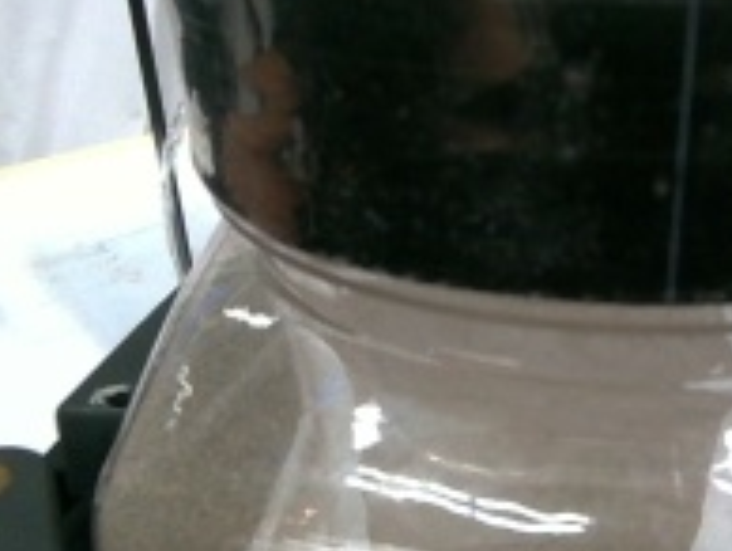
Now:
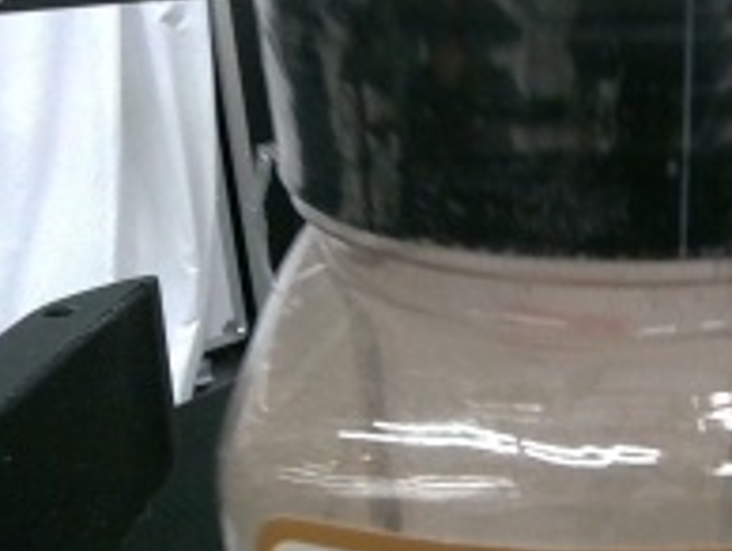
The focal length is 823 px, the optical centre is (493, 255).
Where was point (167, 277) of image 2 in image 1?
hidden
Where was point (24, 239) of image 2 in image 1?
[62, 27]
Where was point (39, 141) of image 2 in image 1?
out of view
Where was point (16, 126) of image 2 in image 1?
out of view
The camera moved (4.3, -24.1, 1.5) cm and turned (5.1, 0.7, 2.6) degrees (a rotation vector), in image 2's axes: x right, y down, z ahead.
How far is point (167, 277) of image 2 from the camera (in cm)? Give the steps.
In image 1: hidden, so can't triangulate
Depth by eye ~ 180.9 cm
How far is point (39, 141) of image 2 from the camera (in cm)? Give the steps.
In image 1: out of view, so can't triangulate
Depth by eye ~ 165.2 cm
